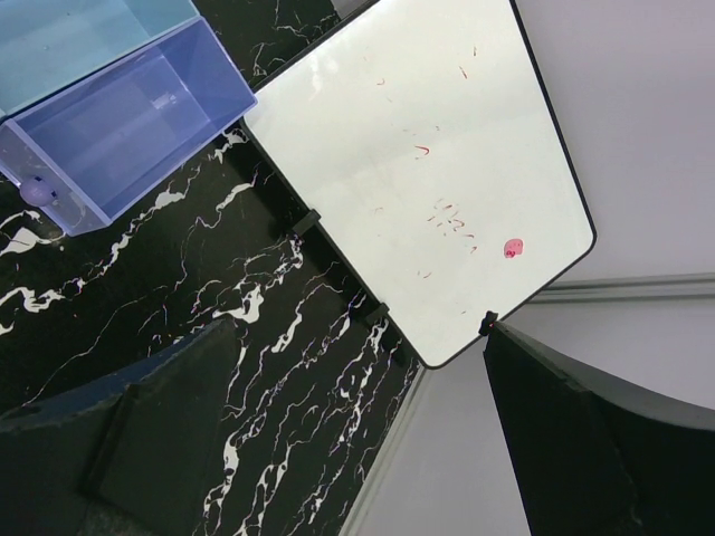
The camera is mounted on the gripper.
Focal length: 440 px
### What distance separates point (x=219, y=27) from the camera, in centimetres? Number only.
42.8

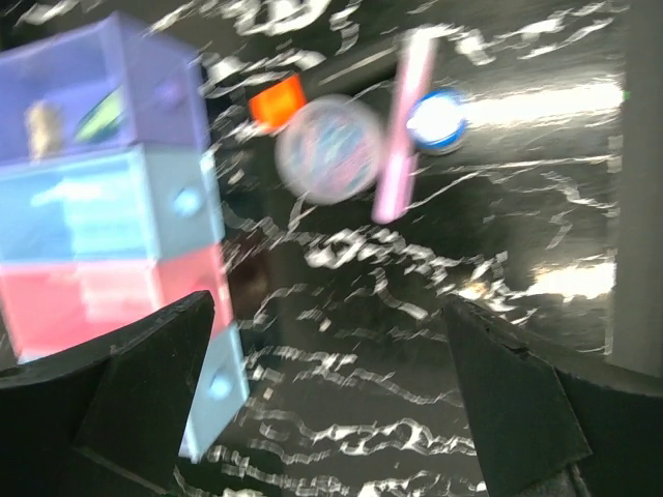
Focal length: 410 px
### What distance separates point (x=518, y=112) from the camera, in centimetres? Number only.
24.7

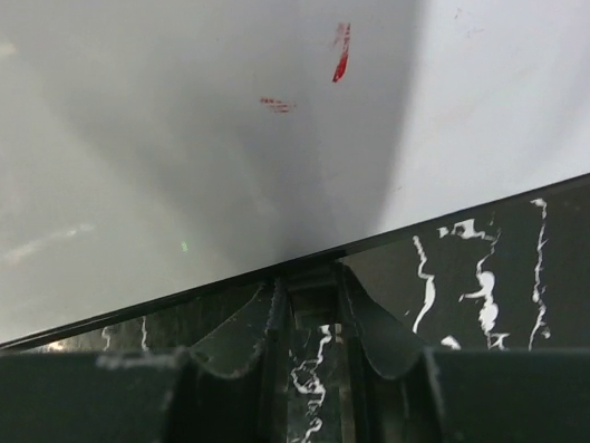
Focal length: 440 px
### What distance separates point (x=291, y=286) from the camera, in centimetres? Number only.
12.9

